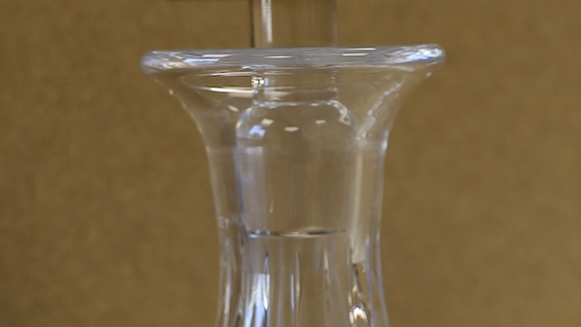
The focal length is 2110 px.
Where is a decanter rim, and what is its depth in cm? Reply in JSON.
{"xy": [289, 57], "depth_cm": 46.8}
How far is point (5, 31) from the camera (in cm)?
59.4
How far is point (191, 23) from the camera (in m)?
0.625
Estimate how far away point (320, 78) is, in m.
0.476
